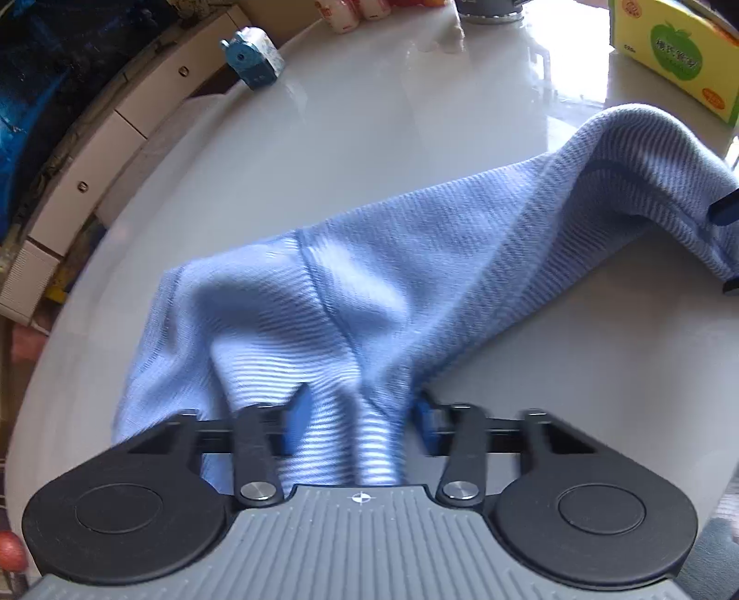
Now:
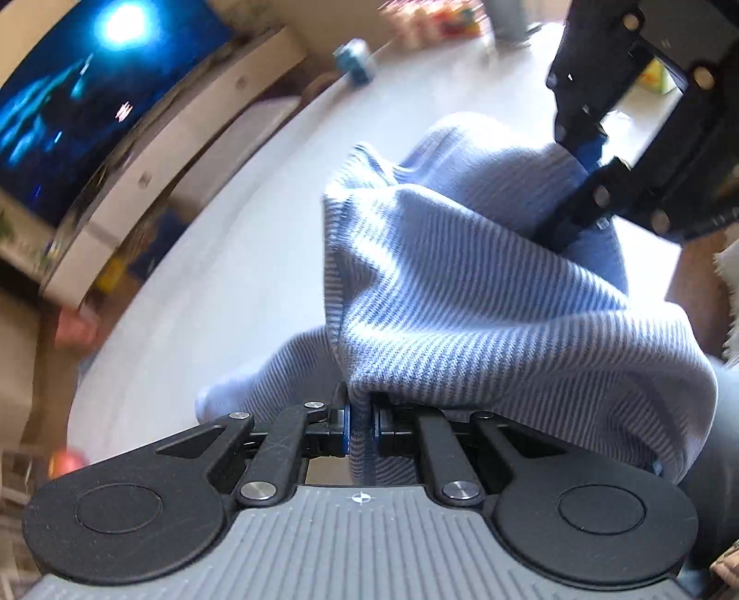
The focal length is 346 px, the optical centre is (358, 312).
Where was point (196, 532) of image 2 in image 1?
on the gripper
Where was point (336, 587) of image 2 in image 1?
on the gripper
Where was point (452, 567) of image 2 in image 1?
on the gripper
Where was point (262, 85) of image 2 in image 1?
[208, 70]
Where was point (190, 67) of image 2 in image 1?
[134, 55]
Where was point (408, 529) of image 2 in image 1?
on the gripper
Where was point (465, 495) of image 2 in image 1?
on the gripper
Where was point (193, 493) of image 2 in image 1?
on the gripper
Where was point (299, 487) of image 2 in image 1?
on the gripper
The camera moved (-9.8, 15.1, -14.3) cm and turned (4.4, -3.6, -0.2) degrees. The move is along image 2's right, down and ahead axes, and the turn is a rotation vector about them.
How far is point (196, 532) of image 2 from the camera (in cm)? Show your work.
Same point in image 1: it moves with the camera, so can't triangulate
Depth by eye ≈ 4.7 cm
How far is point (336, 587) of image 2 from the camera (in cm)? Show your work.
Same point in image 1: it moves with the camera, so can't triangulate
Depth by eye ≈ 3.9 cm
